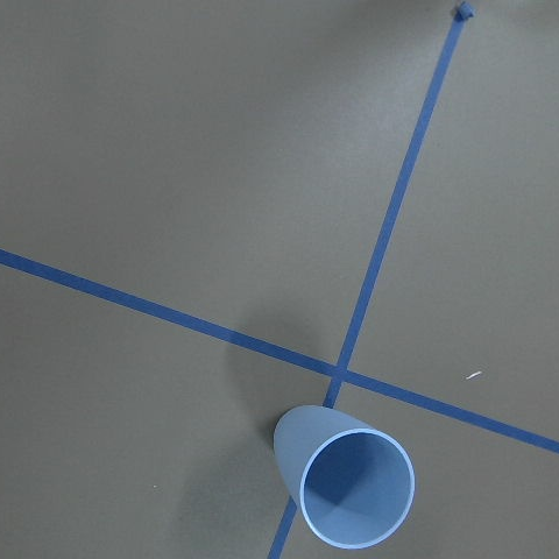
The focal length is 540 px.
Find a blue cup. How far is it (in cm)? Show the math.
Position in the image: (347, 476)
Opposite edges: (308, 405), (385, 537)
Span in the image = sqrt((385 - 308)^2 + (537 - 405)^2) = 153 px
Actual span ≈ 10.6 cm
Depth = focal length * actual span / span in the image = 540 * 10.6 / 153 = 37.4 cm
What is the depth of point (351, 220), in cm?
45.0
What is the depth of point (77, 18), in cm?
40.7
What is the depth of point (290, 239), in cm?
44.1
